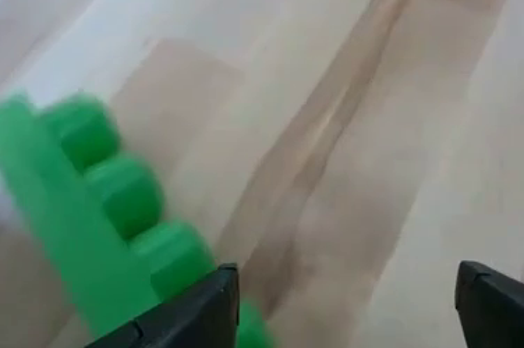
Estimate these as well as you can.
In the left-right direction, the green studded plastic brick at pixel <128, 258> is displaced from the claw by 67 millimetres left.
